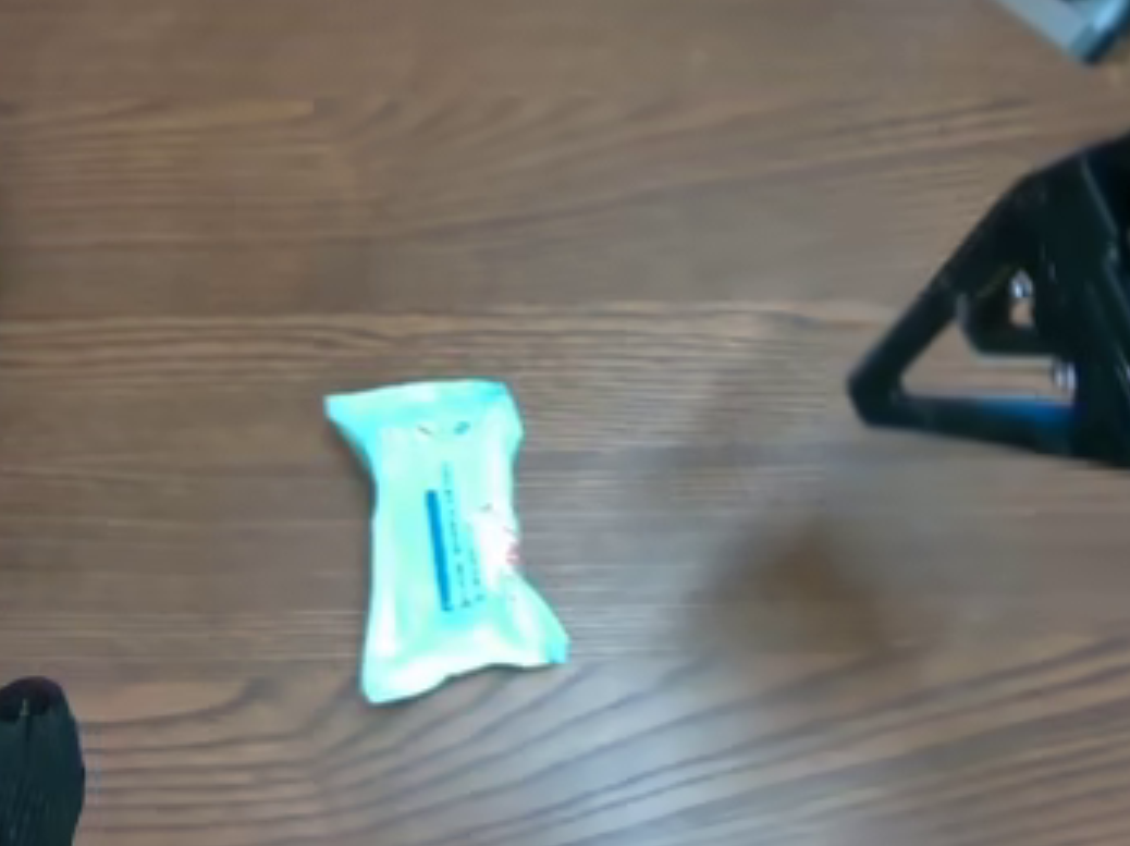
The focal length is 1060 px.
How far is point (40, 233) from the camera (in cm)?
49.2
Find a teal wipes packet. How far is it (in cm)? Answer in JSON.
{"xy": [462, 618], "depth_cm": 40.1}
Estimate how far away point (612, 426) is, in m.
0.474
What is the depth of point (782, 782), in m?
0.418
